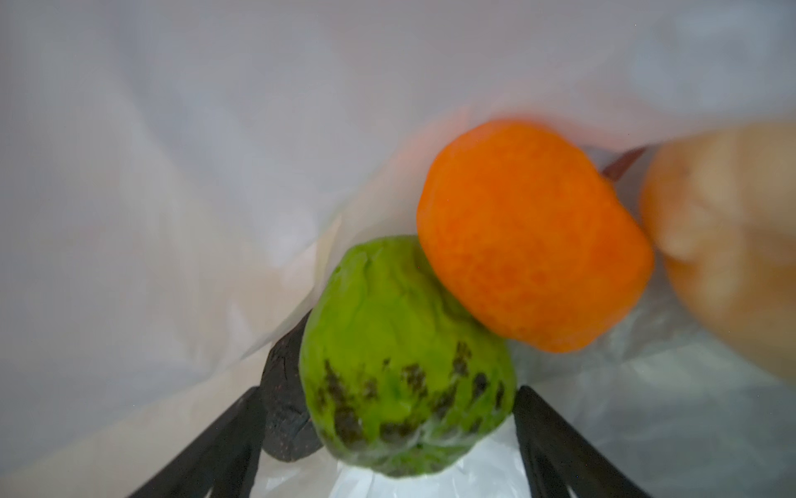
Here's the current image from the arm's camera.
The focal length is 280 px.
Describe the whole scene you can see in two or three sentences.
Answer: A lumpy green, fruit-like object with dark brown blotches sits near the middle, touching a bright orange one, with a pale tan rounded object at the right edge and a dark rounded one partly hidden on the left. They lie against a pale, wrinkled, sheet-like surface. Two dark, blurry gripper fingers reach in from the bottom edge.
how much do we translate the arm in the plane perpendicular to the gripper's axis to target the bright green fruit at 401,345
Round it. Reply in plain English.
Answer: You point straight at the bright green fruit at 401,345 after moving 0 cm to the right and 4 cm up.
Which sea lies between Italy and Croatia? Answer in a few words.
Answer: The Adriatic Sea
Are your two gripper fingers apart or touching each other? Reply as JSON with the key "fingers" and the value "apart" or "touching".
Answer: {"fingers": "apart"}
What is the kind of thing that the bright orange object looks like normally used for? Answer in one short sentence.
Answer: It looks like a fruit, which is normally used for eating.
What is the lateral distance, with direction, from the gripper tips to the near-black fruit at 284,409? Round it. Reply in plain English.
Answer: The lateral move that lines the hand up with the near-black fruit at 284,409 is 5 cm to the left.
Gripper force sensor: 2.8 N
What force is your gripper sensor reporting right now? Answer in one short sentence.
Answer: My gripper force sensor reads 2.8 N.
